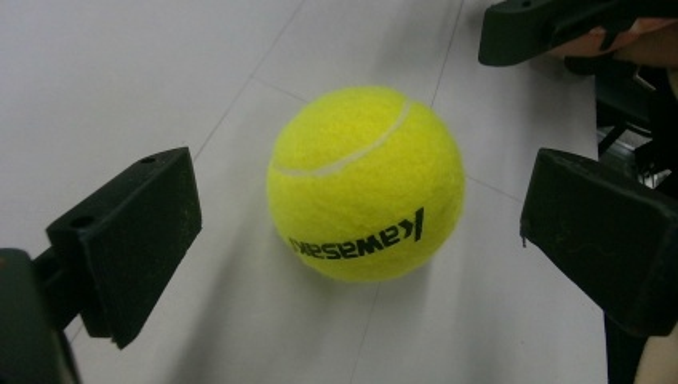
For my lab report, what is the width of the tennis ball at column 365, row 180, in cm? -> 6.0 cm
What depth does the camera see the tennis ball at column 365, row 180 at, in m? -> 0.093 m
